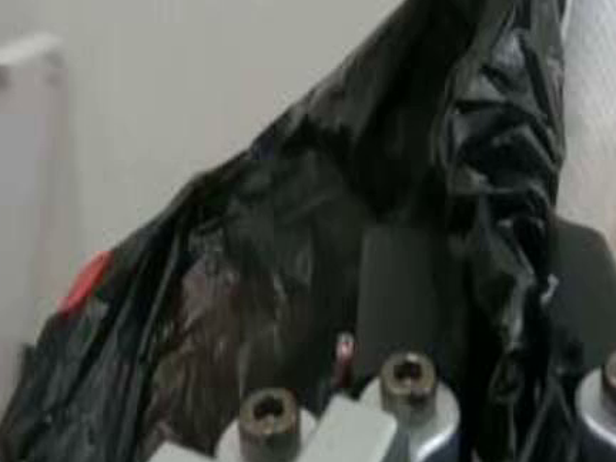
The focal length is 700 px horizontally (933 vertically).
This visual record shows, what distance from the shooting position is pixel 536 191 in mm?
115

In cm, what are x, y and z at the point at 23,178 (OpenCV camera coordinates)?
(-32.8, -4.7, 86.9)

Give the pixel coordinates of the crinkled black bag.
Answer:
[297,277]

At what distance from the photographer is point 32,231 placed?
0.929 m

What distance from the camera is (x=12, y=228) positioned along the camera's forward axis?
870mm

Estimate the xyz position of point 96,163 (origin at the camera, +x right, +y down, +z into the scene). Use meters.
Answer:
(-0.264, -0.066, 0.931)

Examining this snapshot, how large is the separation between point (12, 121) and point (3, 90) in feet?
0.142

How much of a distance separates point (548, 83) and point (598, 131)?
0.016m

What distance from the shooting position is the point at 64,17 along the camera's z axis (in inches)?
34.93

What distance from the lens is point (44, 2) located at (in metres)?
0.885

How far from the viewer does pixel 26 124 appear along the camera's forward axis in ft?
2.746

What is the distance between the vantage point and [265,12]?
87.2 cm

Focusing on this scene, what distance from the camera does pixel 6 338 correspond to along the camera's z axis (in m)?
0.931
